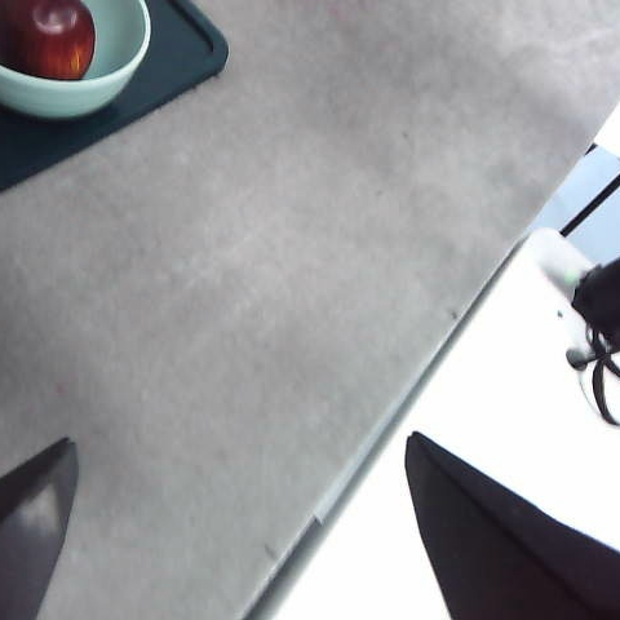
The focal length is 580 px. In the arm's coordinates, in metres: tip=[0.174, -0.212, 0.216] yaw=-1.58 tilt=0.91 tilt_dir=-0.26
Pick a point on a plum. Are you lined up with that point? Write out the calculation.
Plum: pixel (41, 34)
Spot straight below the gripper: (122, 559)
Offset right in the picture ≈ -0.080 m
Offset up in the picture ≈ 0.261 m
Picture right, in the arm's axes = (cos(yaw), sin(yaw)) = (cos(-1.58), sin(-1.58)) = (-0.009, -1.000)
Picture up, in the arm's axes = (-sin(yaw), cos(yaw)) = (1.000, -0.009)
Move = offset right · picture right + offset up · picture up = -0.080 · (-0.009, -1.000) + 0.261 · (1.000, -0.009) = (0.262, 0.078) m
New position = tip + move = (0.174, -0.212) + (0.262, 0.078) = (0.436, -0.134) m
Length of the move = √(0.262² + 0.078²) = 0.273 m
Lined up (within 0.02 m)? 0.273 ≥ 0.02, so no
